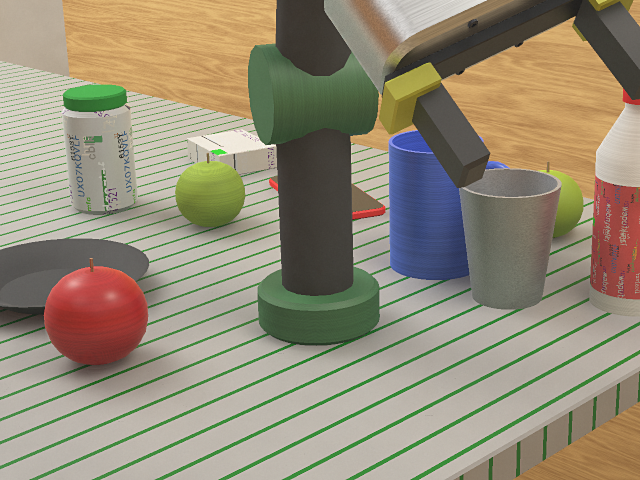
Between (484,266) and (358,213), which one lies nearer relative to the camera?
(484,266)

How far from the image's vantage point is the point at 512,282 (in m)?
1.01

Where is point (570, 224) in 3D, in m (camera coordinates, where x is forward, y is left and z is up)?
(1.154, -0.234, 0.014)

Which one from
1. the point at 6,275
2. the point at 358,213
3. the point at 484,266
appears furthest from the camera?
the point at 358,213

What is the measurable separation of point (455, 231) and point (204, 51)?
110.7 centimetres

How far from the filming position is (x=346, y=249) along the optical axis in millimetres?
965

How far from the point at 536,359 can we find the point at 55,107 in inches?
40.40

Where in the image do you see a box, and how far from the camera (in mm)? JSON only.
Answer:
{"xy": [233, 151], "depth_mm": 1405}

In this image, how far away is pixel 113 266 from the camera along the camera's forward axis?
3.653ft

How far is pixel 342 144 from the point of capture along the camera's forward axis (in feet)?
3.07

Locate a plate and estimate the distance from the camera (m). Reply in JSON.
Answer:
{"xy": [54, 261], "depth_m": 1.133}

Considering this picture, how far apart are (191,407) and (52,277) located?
11.54 inches

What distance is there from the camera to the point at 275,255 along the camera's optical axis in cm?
115.5

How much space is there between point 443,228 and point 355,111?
19.1cm

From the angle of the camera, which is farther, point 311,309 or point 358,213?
point 358,213

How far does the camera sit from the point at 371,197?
128.8 cm

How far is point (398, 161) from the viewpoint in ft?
3.50

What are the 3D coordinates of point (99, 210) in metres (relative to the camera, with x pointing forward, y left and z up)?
(1.278, 0.228, 0.030)

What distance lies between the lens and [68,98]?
4.103 ft
